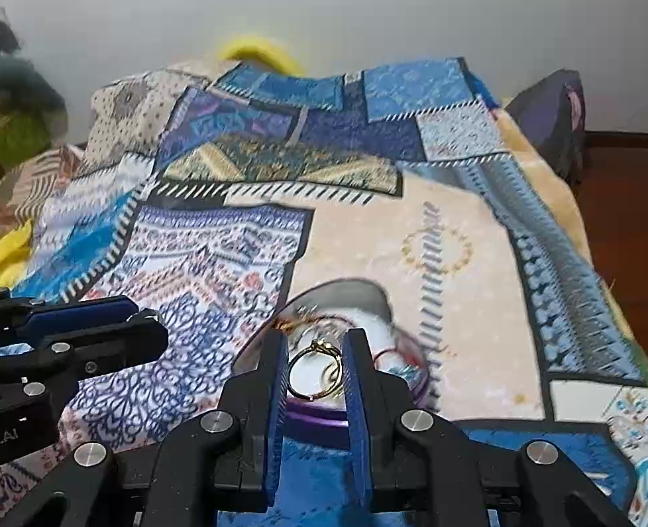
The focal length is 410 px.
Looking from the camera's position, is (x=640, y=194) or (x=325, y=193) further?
(x=640, y=194)

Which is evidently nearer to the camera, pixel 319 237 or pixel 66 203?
pixel 319 237

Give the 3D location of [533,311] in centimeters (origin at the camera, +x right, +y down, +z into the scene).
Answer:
(13.6, 3.3, 24.1)

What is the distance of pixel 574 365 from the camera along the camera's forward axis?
0.203 m

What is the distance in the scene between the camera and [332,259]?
31.1 cm

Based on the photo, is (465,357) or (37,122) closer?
(465,357)

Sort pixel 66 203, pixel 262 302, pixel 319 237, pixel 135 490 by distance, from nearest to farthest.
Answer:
pixel 135 490, pixel 262 302, pixel 319 237, pixel 66 203

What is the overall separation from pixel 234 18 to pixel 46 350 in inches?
57.54

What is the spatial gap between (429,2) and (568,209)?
1084 mm

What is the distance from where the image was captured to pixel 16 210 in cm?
87.7

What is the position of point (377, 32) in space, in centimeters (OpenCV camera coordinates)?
(19.3, -79.8, 125.7)

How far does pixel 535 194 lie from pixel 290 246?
306 mm

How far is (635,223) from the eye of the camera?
113.3 cm

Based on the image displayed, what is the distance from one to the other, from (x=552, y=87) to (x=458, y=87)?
0.799 meters

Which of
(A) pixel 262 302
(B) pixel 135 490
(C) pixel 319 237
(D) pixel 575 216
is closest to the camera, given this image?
(B) pixel 135 490

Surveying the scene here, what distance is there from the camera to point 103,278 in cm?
31.7

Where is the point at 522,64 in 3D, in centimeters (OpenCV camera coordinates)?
(75.4, -73.1, 127.4)

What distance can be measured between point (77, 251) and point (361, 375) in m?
0.346

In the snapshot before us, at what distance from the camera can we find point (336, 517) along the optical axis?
160mm

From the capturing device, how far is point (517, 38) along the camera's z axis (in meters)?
1.208

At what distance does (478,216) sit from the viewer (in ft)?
1.091

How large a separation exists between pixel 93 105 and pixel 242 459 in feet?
2.663

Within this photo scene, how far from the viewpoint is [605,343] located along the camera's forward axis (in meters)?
0.219
